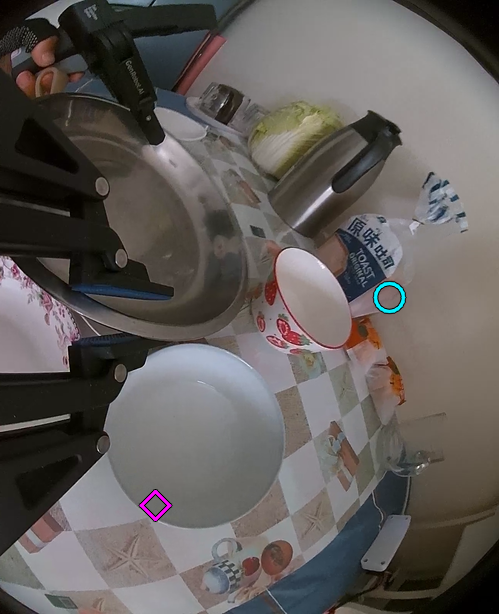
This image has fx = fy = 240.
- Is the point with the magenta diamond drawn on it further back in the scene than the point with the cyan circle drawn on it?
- nope
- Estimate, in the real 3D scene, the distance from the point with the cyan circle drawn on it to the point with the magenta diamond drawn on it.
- roughly 352 mm
